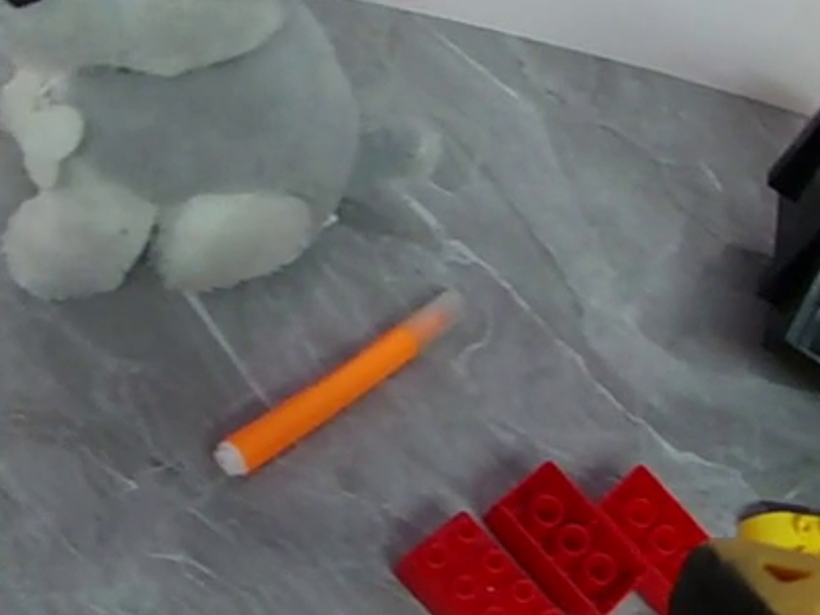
Would the plush appear on the left or right if this photo were shown unmirrored? -> left
If you covered the half of the photo that does show the plush, which half would stay visible, right or left? -> right
